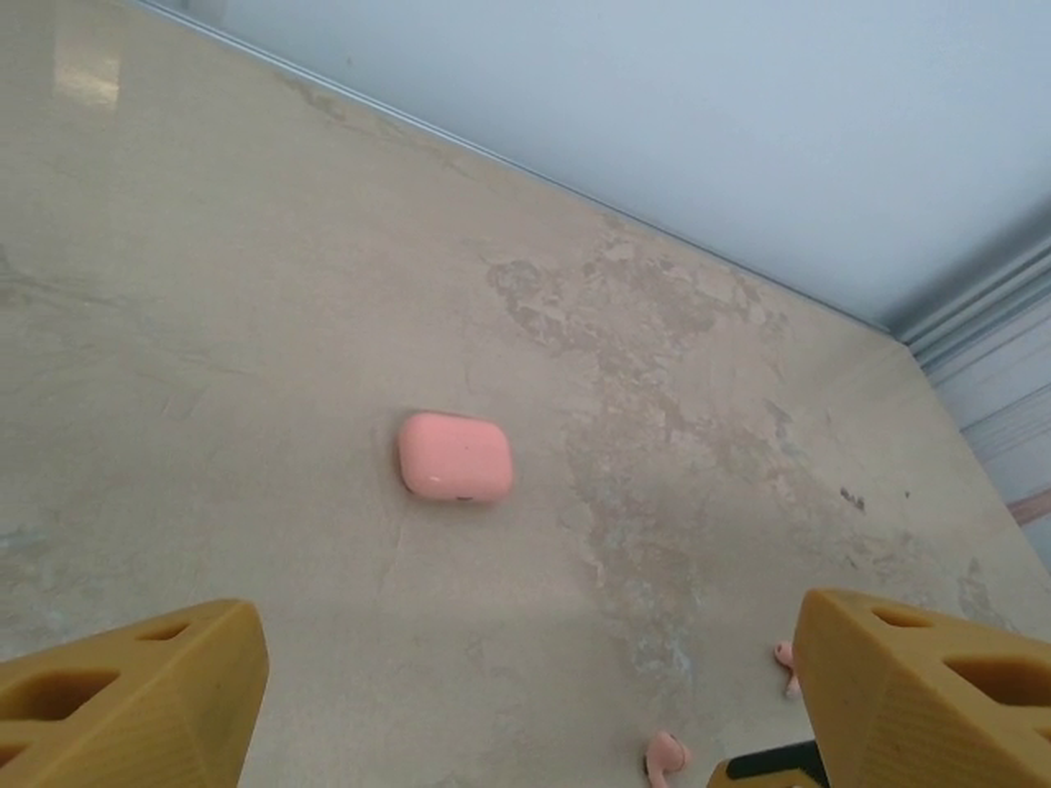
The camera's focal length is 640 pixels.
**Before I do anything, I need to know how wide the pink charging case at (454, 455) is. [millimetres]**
42

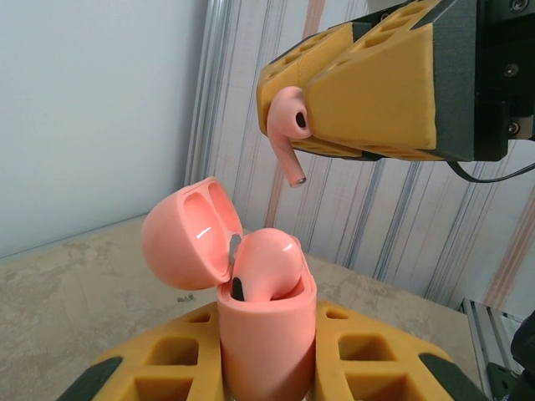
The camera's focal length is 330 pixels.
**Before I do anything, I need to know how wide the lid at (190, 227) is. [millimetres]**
22

